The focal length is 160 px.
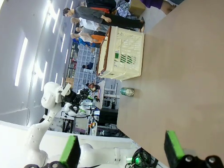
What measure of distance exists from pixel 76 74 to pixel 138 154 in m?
5.080

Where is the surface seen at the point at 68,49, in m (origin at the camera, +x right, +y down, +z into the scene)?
(-1.697, -1.368, 6.135)

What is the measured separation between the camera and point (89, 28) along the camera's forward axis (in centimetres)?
355.6

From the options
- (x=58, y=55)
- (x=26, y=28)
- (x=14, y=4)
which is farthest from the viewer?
(x=58, y=55)

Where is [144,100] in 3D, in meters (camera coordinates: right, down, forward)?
(0.162, 0.082, 0.804)

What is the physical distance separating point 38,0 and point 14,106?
8.370 ft

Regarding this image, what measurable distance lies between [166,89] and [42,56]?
4.222m

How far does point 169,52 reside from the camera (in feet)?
1.982

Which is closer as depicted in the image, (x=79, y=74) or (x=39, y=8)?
(x=39, y=8)

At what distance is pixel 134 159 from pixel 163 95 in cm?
52.0

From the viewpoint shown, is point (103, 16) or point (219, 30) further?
point (103, 16)

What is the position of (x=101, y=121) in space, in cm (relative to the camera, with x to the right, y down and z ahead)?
(-24.7, 88.0, 370.9)

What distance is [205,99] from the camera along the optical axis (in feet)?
1.227

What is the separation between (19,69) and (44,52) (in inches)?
60.84

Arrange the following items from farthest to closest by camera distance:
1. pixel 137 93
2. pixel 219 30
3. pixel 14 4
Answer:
pixel 14 4 → pixel 137 93 → pixel 219 30

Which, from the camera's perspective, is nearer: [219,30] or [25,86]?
[219,30]

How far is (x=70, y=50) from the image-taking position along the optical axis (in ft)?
20.101

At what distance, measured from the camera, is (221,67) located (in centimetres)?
32.6

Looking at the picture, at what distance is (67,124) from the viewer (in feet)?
15.917

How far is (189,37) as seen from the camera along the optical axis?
47.5cm

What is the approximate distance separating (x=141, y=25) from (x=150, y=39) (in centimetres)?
246.1

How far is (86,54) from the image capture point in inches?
230.38

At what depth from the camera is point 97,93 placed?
387.6 centimetres
